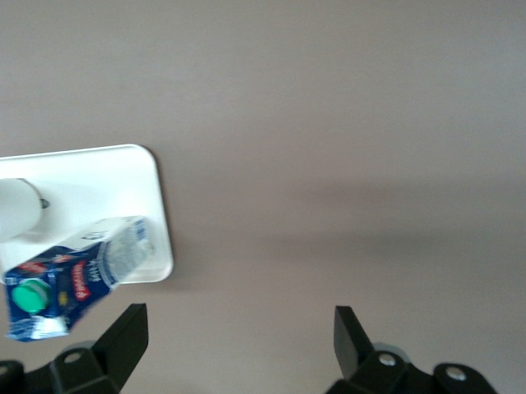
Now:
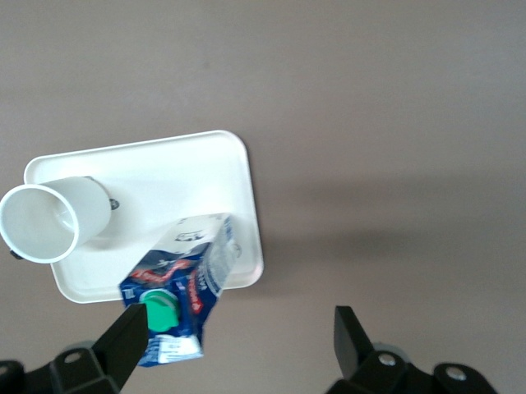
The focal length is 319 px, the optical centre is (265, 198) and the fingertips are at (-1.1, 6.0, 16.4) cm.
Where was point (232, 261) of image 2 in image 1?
[142, 258]
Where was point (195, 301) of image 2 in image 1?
[80, 290]
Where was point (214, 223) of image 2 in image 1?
[120, 225]
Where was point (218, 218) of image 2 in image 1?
[127, 220]
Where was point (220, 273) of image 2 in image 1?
[122, 268]
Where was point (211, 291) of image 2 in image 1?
[105, 283]
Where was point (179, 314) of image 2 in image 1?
[48, 300]
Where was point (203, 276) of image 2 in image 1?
[97, 269]
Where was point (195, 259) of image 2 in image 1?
[77, 255]
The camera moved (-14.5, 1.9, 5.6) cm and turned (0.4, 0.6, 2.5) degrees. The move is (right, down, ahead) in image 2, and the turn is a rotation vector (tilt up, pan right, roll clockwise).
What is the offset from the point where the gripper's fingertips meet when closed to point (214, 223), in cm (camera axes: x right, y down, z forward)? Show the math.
In image 1: (120, 225)
Lens distortion: small
Corrected for the turn = (120, 225) rotated by (-0.4, -0.6, -2.5) degrees = (117, 234)
Shift in x = 117 - 214 = -97 px
Pixels from centre = 117 - 265 = -148 px
Depth = (focal length * move right - pixels from centre * move ahead) / shift = (319 * (-14.5) - (-148) * 5.6) / (-97) = (-4625.5 - (-828.8)) / (-97) = -3796.7 / (-97) = 39.1 cm
Right of the camera = (x - centre x) * depth / focal length = (214 - 265) * 39.1 / 319 = -6.3 cm
Down from the camera = (y - centre y) * depth / focal length = (223 - 198) * 39.1 / 319 = 3.1 cm
Offset = (right, down, depth) - fingertips = (-6.3, 3.1, 39.1) - (-1.1, 6.0, 16.4) = (-5.2, -2.9, 22.7) cm
Is that point where the fingertips would close? no
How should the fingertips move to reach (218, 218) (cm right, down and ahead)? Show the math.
In image 1: (127, 220)
Lens distortion: small
Corrected for the turn = (127, 220) rotated by (-0.4, -0.6, -2.5) degrees = (124, 228)
Shift in x = 124 - 218 = -94 px
Pixels from centre = 124 - 265 = -141 px
Depth = (focal length * move right - pixels from centre * move ahead) / shift = (319 * (-14.5) - (-141) * 5.6) / (-94) = (-4625.5 - (-789.6)) / (-94) = -3835.9 / (-94) = 40.8 cm
Right of the camera = (x - centre x) * depth / focal length = (218 - 265) * 40.8 / 319 = -6.0 cm
Down from the camera = (y - centre y) * depth / focal length = (218 - 198) * 40.8 / 319 = 2.6 cm
Offset = (right, down, depth) - fingertips = (-6.0, 2.6, 40.8) - (-1.1, 6.0, 16.4) = (-4.9, -3.4, 24.4) cm
Is that point where the fingertips would close? no
